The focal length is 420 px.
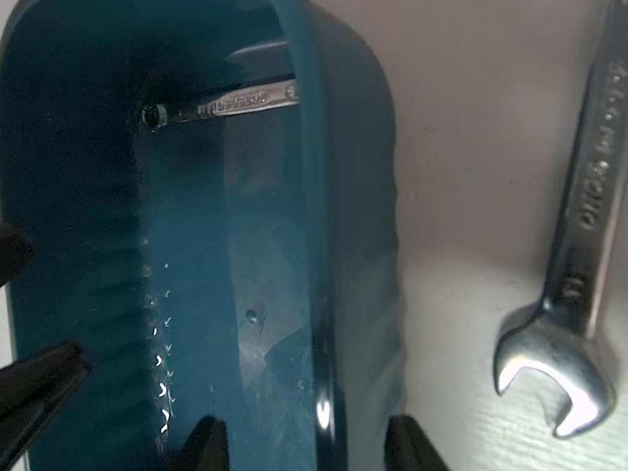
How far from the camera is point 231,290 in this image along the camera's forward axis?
0.613 ft

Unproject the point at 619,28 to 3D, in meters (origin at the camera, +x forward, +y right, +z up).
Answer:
(0.102, 0.074, 0.047)

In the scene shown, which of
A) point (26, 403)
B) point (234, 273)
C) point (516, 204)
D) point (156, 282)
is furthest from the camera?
point (156, 282)

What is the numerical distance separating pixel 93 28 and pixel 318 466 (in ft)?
0.515

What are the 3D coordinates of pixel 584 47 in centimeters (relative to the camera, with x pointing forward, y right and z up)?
(10.8, 7.0, 4.6)

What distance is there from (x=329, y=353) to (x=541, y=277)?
71 millimetres

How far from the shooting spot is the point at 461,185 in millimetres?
131

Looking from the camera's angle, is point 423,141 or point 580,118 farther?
point 423,141

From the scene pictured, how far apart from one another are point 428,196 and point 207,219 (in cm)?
9.8

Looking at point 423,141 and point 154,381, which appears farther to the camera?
point 154,381

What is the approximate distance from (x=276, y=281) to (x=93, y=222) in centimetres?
9.6

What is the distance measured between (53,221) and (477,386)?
0.591 feet

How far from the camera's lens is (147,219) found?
0.211 m

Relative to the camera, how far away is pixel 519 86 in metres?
0.117

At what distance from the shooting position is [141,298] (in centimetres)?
21.6

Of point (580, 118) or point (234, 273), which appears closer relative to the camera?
point (580, 118)

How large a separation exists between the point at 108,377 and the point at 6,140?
11.1 cm

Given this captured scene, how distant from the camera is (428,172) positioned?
136 millimetres

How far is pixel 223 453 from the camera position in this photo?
0.095 metres

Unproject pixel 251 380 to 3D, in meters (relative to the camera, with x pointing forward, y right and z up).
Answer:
(0.189, -0.028, -0.058)

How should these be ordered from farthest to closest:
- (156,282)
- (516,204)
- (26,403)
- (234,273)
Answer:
(156,282) > (234,273) > (516,204) > (26,403)

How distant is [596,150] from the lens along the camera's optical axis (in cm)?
10.9

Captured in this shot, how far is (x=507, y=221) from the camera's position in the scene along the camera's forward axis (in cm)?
12.6
